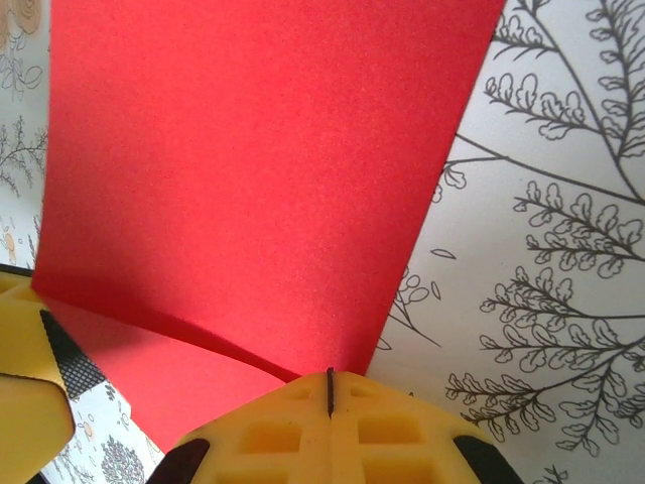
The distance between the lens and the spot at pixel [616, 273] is 0.062 m.
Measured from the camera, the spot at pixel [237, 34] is 0.093 m away.
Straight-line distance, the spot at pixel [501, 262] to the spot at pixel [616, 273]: 0.017 m.
